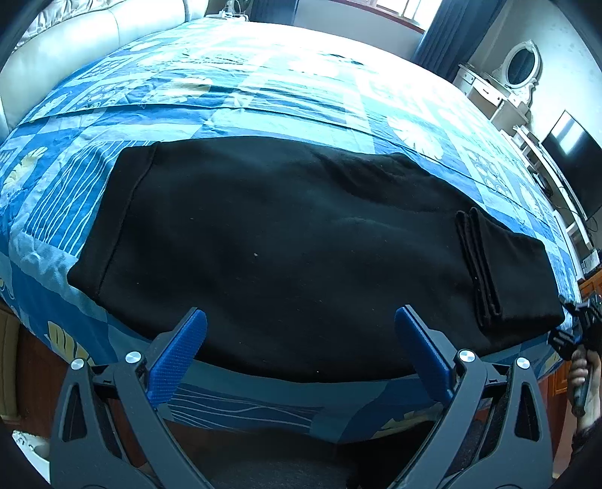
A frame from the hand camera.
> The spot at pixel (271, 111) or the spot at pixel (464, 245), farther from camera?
spot at pixel (271, 111)
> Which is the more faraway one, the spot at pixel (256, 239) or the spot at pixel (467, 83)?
spot at pixel (467, 83)
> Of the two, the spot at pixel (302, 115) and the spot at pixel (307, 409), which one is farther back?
spot at pixel (302, 115)
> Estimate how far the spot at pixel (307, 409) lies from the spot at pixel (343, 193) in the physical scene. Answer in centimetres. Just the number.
19.7
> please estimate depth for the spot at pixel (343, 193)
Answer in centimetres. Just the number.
20.1
